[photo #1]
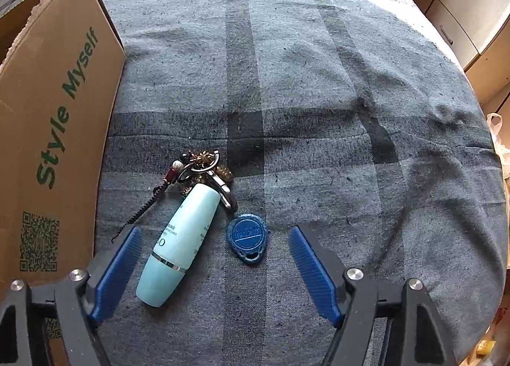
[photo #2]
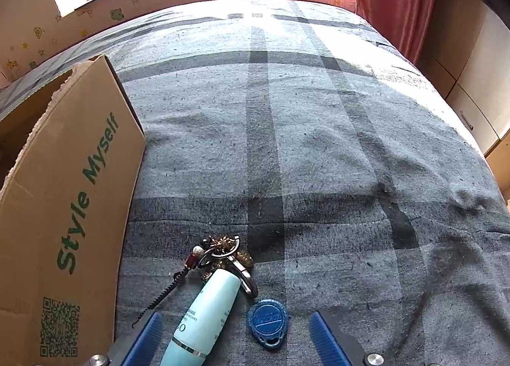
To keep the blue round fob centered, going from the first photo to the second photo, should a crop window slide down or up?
Down
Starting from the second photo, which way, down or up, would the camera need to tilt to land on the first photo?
Down
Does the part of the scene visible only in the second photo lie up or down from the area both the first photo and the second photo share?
Up
